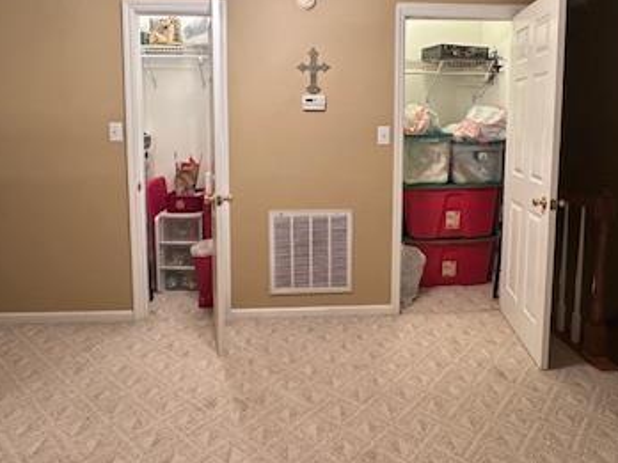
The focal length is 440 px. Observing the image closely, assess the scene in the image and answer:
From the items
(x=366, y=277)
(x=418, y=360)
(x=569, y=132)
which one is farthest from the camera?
(x=569, y=132)

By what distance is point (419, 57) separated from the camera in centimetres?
352

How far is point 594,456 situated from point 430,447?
617 millimetres

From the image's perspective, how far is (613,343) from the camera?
360cm

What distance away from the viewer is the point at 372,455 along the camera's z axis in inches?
74.1

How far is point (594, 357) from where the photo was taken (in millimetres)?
2480

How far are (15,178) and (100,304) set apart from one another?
0.93 m

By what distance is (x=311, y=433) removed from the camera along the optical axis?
2.00m

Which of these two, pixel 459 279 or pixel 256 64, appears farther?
pixel 459 279

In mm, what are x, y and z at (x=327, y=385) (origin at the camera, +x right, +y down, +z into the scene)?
(99, 713, 2302)

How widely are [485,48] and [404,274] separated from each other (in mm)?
1878

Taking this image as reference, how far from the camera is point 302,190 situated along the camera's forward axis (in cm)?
281

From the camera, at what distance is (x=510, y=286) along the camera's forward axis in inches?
110

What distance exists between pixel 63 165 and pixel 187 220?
3.14 ft

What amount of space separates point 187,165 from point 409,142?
5.65ft

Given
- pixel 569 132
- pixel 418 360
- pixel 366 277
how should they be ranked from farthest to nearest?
1. pixel 569 132
2. pixel 366 277
3. pixel 418 360

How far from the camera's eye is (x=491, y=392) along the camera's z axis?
2.23 m

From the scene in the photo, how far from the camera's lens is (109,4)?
8.15ft

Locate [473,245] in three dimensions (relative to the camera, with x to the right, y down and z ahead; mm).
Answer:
(1239, 79, 3339)

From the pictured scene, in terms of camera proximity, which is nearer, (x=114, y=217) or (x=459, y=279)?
(x=114, y=217)

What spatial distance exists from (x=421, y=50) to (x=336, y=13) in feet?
4.07

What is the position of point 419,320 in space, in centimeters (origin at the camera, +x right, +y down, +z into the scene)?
(71, 53, 293)
